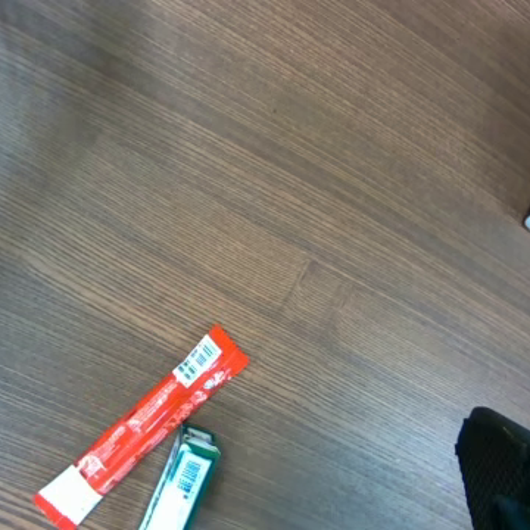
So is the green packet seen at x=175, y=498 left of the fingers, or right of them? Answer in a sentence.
The lateral correction needed for the green packet seen at x=175, y=498 is to the left.
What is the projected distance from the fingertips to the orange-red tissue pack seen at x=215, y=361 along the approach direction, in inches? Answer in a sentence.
Ignoring sideways offset, the orange-red tissue pack seen at x=215, y=361 is ahead of the fingertips along the gripper's axis by 7.3 in.
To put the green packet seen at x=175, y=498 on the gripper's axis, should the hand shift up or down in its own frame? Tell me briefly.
Shift down.
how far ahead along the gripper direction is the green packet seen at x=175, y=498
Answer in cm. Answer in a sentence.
Counting only the direction the gripper points, the green packet seen at x=175, y=498 is ahead of the jaw tips by 12.1 cm.
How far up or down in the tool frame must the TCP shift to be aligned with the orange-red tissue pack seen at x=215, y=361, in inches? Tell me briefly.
Shift 4.8 in down.
